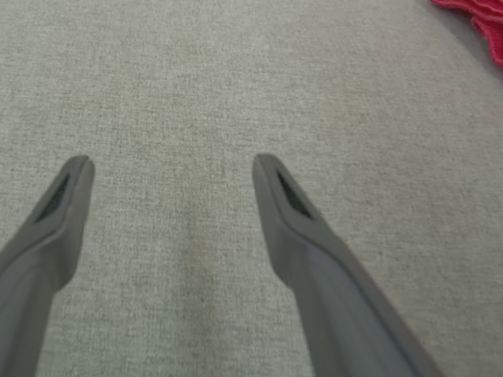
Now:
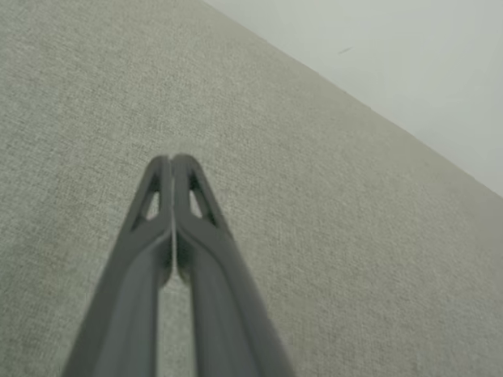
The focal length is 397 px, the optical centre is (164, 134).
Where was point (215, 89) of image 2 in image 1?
out of view
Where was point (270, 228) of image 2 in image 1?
[354, 107]
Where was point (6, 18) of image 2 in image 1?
[21, 11]
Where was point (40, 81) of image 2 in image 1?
[69, 52]
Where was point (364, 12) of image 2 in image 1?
out of view
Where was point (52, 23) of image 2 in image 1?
[64, 0]
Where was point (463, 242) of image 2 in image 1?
out of view
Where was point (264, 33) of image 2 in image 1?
out of view
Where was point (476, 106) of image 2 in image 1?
out of view
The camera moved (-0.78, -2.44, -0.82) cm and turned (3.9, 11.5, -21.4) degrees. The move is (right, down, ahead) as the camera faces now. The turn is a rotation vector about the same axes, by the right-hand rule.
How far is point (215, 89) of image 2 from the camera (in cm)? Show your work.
Match in image 1: out of view, so can't triangulate
Depth ≈ 28.6 cm
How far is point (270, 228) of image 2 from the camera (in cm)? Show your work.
Match in image 1: (354, 107)
Lens distortion: small
Without the rotation = (354, 107) rotated by (-3.9, -11.5, 21.4) degrees = (258, 187)
Parallax in y = 187 − 228 = -41 px
Pixels from centre = 187 − 134 = 53 px
Depth = (focal length × move down − pixels from centre × move ahead) / parallax = (397 × (-2.44) − 53 × (-0.82)) / (-41) = (-968.68 − (-43.46)) / (-41) = -925.22 / (-41) = 22.6 cm
